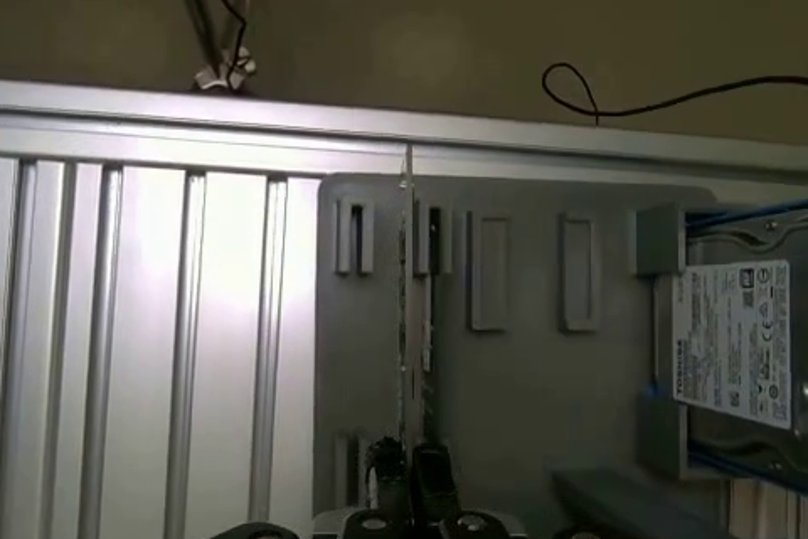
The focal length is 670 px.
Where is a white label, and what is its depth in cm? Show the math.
Position in the image: (766, 341)
Edges: (732, 263), (732, 415)
Apparent size = 415 - 263 = 152 px
Actual size ~ 6.1 cm
Distance from the camera = focal length * actual size / apparent size = 670 * 6.1 / 152 = 26.9 cm
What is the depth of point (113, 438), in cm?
31.0
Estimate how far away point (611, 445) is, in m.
0.324
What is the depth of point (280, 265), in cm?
32.5
